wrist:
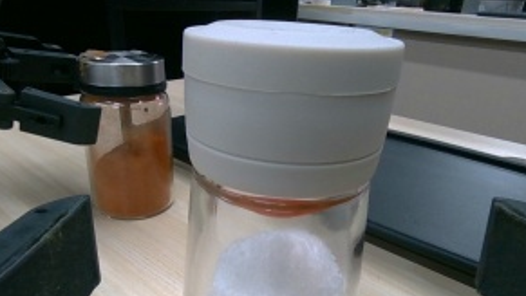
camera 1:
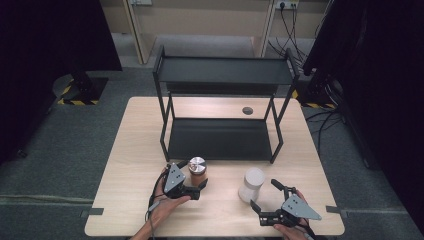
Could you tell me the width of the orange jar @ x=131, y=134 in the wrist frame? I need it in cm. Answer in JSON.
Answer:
{"answer_cm": 4.8}
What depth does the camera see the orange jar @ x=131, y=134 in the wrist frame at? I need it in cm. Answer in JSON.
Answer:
{"answer_cm": 25.8}
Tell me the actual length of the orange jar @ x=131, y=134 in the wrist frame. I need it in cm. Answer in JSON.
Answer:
{"answer_cm": 11.6}
